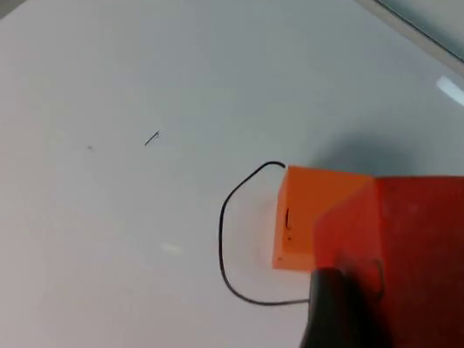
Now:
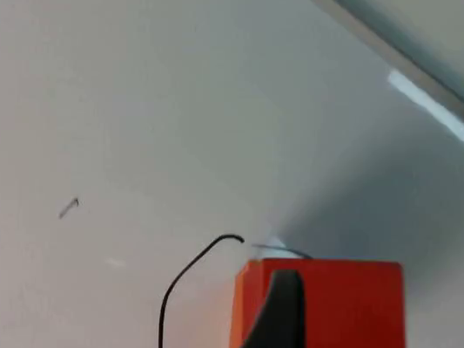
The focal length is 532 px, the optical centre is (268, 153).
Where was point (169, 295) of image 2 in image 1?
[226, 204]
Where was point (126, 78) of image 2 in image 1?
[192, 42]
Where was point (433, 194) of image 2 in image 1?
[440, 135]
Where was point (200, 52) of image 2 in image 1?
[249, 23]
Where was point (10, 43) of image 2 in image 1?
[105, 17]
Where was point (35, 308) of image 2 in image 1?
[127, 210]
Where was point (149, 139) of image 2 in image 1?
[210, 89]
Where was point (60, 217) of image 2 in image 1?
[145, 144]
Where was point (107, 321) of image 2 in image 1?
[180, 221]
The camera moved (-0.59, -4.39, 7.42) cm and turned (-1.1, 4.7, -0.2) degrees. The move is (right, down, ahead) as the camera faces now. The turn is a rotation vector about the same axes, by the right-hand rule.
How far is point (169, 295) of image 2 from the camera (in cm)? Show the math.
In image 1: (226, 204)
Lens distortion: small
With the camera's turn undone = (226, 204) rotated by (1.1, -4.7, 0.2) degrees = (182, 194)
Shift in y = 194 - 295 = -101 px
Pixels from centre = 194 - 153 = 41 px
Depth = (focal length * move down - pixels from centre * move ahead) / shift = (532 * (-4.39) - 41 * 7.42) / (-101) = (-2335.48 - 304.22) / (-101) = -2639.7 / (-101) = 26.1 cm
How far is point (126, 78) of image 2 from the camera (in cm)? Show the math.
In image 1: (192, 42)
Lens distortion: small
With the camera's turn undone = (192, 42) rotated by (1.1, -4.7, 0.2) degrees = (147, 29)
Shift in y = 29 - 78 = -49 px
Pixels from centre = 29 - 153 = -124 px
Depth = (focal length * move down - pixels from centre * move ahead) / shift = (532 * (-4.39) - (-124) * 7.42) / (-49) = (-2335.48 - (-920.08)) / (-49) = -1415.4 / (-49) = 28.9 cm
